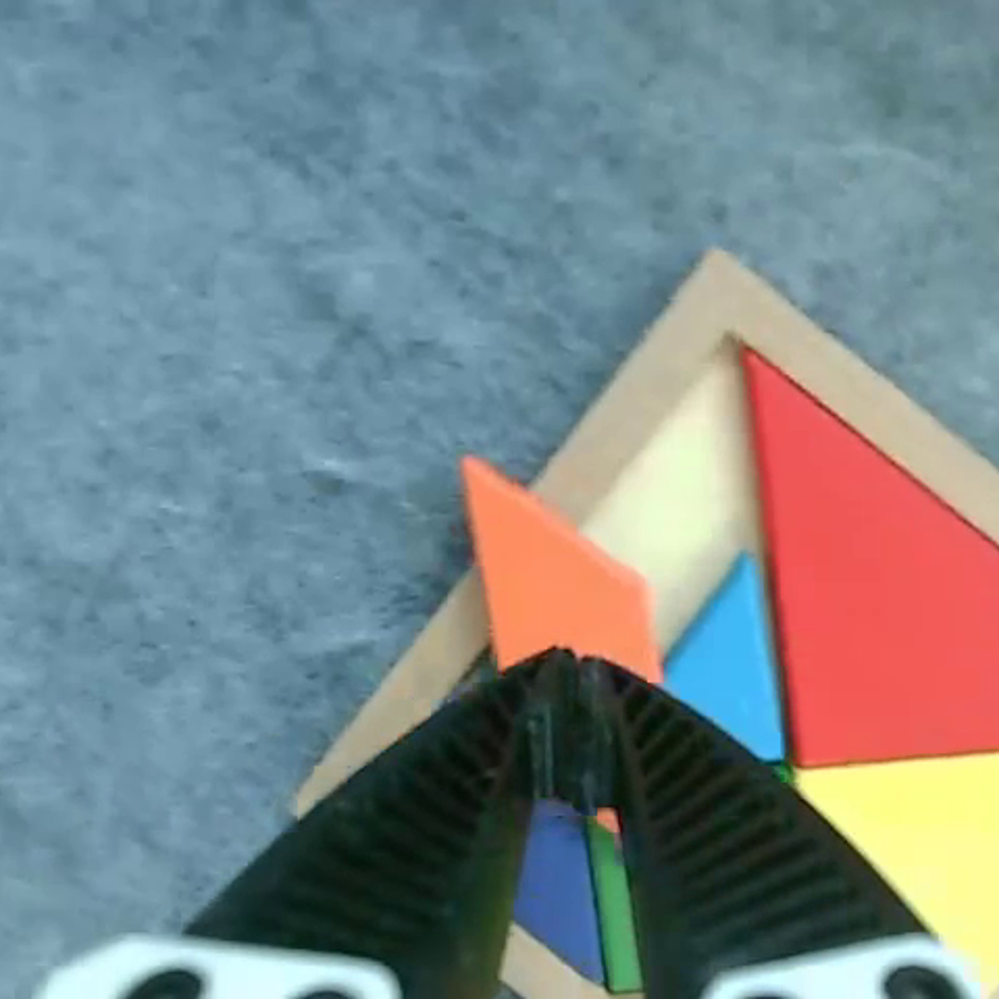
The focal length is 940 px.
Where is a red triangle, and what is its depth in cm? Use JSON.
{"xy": [927, 646], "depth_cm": 15.4}
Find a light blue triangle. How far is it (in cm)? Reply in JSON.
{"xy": [723, 675], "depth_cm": 15.5}
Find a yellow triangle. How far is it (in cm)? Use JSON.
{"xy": [985, 841], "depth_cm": 15.6}
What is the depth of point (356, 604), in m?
0.166
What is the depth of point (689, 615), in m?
0.162
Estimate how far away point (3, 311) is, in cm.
16.4
